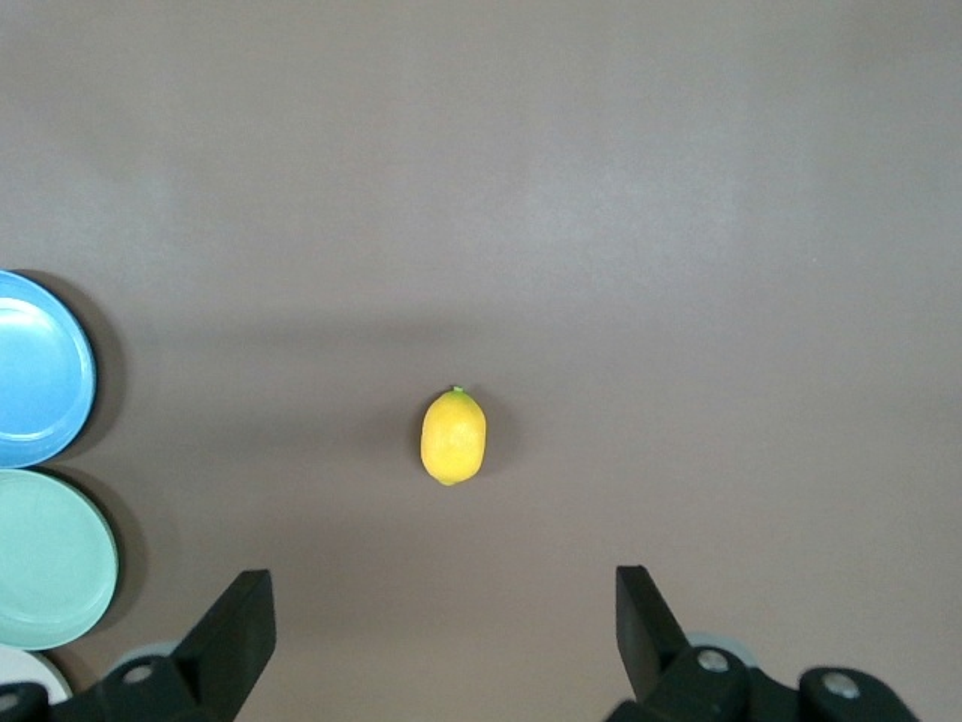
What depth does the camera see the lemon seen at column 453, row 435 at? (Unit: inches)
Maybe 20.8 inches.

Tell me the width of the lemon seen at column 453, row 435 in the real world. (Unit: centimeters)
Just about 6.2 centimeters.

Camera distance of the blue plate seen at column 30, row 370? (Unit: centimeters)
Depth: 57.2 centimeters.

